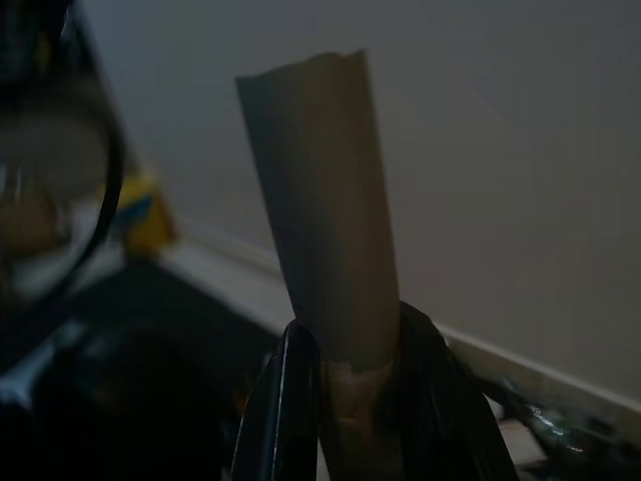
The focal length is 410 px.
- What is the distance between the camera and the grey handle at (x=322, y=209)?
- approx. 0.065 m
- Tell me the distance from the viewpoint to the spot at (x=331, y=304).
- approx. 0.072 m
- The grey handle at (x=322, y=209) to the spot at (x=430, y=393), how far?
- approx. 0.036 m
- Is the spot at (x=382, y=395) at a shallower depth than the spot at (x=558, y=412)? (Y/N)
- Y
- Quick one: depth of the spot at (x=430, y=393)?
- approx. 0.068 m
